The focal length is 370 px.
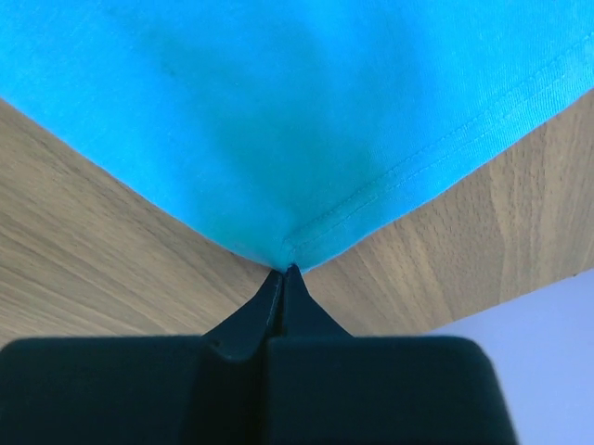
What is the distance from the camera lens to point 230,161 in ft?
0.360

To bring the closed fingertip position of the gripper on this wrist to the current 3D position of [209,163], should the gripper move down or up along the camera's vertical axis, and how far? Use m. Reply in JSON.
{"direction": "up", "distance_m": 0.038}

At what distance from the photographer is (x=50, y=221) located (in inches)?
4.47

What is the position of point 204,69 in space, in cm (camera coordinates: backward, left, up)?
(-9.0, 2.3, 3.8)

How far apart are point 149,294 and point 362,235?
0.088 meters

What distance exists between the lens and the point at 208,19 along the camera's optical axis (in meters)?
0.082

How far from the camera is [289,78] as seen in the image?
0.312ft

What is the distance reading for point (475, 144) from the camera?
0.389 ft

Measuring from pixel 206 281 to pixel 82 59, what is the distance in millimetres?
89

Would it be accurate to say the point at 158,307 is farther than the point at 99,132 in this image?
Yes

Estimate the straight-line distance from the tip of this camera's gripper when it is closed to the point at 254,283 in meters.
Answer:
0.014

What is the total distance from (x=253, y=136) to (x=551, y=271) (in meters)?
0.176

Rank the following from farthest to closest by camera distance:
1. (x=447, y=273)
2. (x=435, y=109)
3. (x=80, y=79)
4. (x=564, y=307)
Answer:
1. (x=564, y=307)
2. (x=447, y=273)
3. (x=435, y=109)
4. (x=80, y=79)

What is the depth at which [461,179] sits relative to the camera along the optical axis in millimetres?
131

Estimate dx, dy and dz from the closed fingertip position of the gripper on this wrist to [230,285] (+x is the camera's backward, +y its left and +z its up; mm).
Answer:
(-3, 23, -6)

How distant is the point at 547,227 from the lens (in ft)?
0.528

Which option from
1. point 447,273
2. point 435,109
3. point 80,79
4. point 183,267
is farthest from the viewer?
point 447,273

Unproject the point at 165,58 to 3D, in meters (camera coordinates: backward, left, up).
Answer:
(-0.086, 0.032, 0.040)

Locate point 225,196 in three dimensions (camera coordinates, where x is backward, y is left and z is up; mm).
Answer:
(-118, 24, 9)

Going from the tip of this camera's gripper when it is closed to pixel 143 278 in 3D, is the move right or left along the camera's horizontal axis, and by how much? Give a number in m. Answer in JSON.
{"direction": "left", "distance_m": 0.054}

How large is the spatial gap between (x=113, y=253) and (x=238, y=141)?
0.207ft

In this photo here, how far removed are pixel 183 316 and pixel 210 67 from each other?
0.112 meters

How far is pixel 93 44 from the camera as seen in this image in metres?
0.082

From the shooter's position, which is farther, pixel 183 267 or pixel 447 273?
pixel 447 273

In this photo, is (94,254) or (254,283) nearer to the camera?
(94,254)

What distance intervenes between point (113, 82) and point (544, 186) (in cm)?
15.3

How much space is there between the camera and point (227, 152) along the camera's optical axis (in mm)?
107
